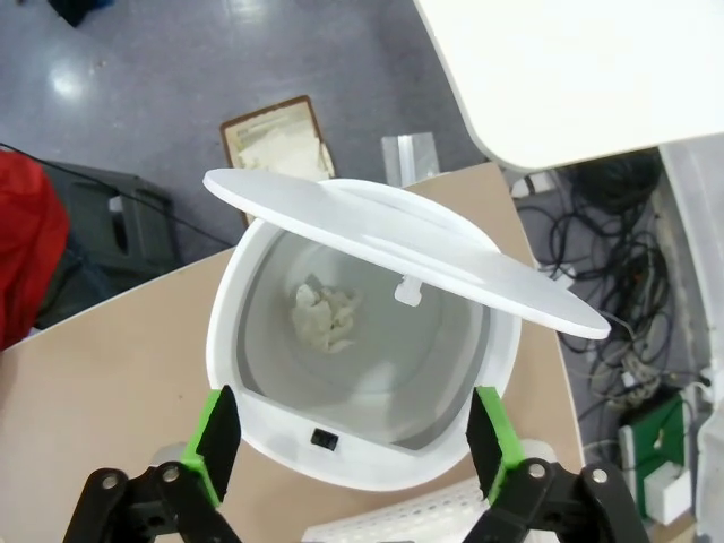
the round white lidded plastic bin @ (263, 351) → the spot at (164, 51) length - 1443 millimetres
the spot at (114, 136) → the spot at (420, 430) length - 1437 millimetres
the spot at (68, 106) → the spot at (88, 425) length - 1459 millimetres
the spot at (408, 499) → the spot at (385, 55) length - 1258 millimetres
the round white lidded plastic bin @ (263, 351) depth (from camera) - 204 millimetres
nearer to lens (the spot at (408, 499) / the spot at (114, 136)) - the spot at (408, 499)
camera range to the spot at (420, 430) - 192 millimetres
